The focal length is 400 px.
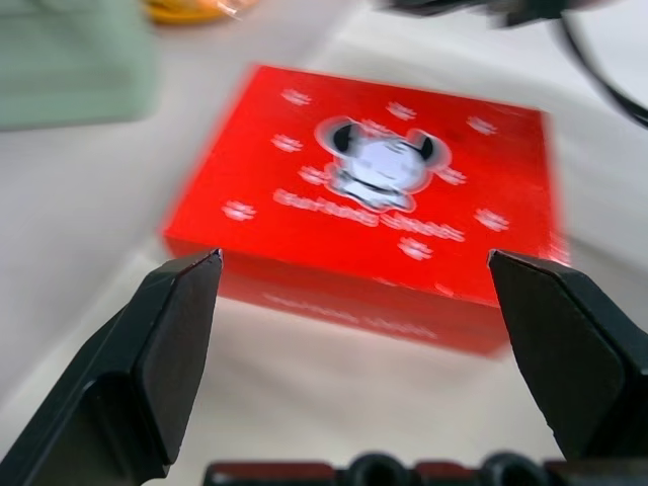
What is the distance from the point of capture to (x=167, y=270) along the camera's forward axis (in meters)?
0.080

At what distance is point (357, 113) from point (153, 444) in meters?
0.213

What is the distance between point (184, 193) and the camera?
20.1cm

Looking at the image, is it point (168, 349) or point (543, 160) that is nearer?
point (168, 349)

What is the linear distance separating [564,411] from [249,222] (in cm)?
14.9

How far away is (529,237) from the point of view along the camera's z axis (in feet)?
0.623

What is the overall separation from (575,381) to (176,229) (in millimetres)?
168

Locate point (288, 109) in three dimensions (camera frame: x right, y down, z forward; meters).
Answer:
(-0.022, -0.082, 0.241)

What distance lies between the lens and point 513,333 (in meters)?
0.093

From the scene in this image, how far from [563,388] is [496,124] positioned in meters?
0.201

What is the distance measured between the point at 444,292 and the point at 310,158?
101 mm

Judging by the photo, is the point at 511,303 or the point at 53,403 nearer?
the point at 53,403

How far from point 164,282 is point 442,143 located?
0.192 m

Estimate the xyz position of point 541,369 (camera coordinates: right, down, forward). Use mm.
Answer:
(43, 25, 80)

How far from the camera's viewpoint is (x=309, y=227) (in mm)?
190

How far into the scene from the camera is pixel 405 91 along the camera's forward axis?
0.253m

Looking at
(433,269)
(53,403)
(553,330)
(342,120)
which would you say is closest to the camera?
(53,403)

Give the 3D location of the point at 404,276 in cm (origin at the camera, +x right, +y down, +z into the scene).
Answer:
(3.5, 1.4, 17.5)

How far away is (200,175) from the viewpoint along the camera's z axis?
208 millimetres

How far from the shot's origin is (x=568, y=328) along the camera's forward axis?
0.235 feet

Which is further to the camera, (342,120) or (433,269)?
(342,120)

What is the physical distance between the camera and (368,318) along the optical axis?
215mm

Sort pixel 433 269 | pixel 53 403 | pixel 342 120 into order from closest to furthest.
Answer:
pixel 53 403, pixel 433 269, pixel 342 120
